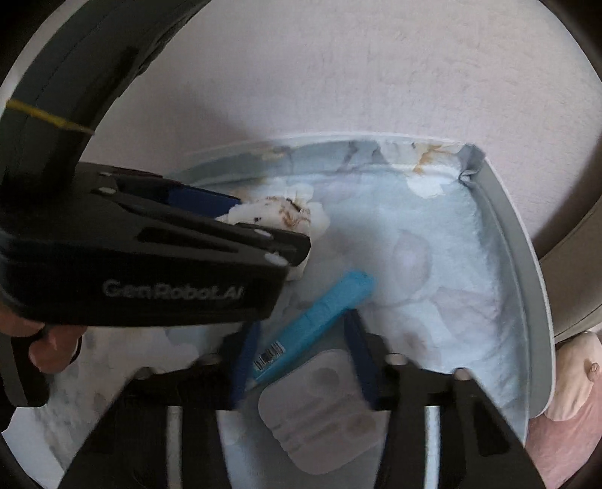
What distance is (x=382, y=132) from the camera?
0.14 meters

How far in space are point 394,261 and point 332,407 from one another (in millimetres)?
93

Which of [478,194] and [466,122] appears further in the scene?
[478,194]

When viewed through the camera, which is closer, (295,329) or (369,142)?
(295,329)

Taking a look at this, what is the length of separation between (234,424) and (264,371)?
0.04m

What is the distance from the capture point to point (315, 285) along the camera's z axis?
136mm

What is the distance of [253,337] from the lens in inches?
4.01

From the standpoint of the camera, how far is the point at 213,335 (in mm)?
130

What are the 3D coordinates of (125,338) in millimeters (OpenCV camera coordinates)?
(-135, 68, 135)

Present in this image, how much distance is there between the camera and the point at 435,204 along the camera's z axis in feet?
0.49

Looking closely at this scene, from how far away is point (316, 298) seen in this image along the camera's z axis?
132 mm

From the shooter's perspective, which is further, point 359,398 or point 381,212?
point 381,212

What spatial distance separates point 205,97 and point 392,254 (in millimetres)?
169

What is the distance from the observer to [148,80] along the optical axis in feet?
0.36

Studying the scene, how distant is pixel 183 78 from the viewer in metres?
0.12

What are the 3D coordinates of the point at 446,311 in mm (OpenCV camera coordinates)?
(87, 35, 114)

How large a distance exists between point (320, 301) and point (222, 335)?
6.4 centimetres
